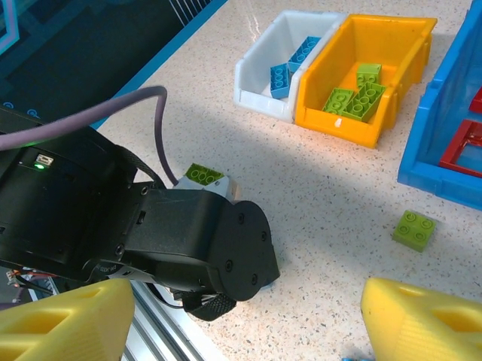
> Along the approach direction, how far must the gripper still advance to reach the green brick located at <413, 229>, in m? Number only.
0.189
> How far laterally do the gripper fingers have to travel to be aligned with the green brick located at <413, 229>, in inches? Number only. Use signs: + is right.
7.0
